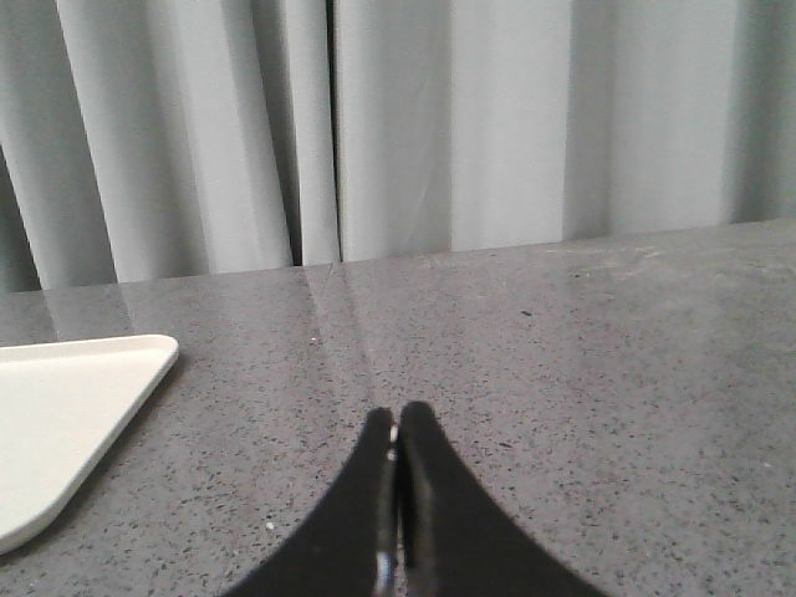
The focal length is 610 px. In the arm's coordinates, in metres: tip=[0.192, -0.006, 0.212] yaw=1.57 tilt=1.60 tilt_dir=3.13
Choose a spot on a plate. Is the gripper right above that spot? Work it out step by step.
Plate: pixel (62, 398)
Where the gripper would land: below the image
Error right in the image ≈ -0.234 m
Error up in the image ≈ 0.252 m
Image right, in the arm's axes = (cos(yaw), sin(yaw)) = (cos(1.57), sin(1.57)) = (0.001, 1.000)
Image up, in the arm's axes = (-sin(yaw), cos(yaw)) = (-1.000, 0.001)
Move = error right * image right + error up * image up = -0.234 * (0.001, 1.000) + 0.252 * (-1.000, 0.001) = (-0.252, -0.234) m
Target = tip + move = (0.192, -0.006) + (-0.252, -0.234) = (-0.060, -0.240) m
Distance to move = sqrt((-0.252)^2 + (-0.234)^2) = 0.344 m
Lined up (within 0.02 m)? 0.344 >= 0.02, so no
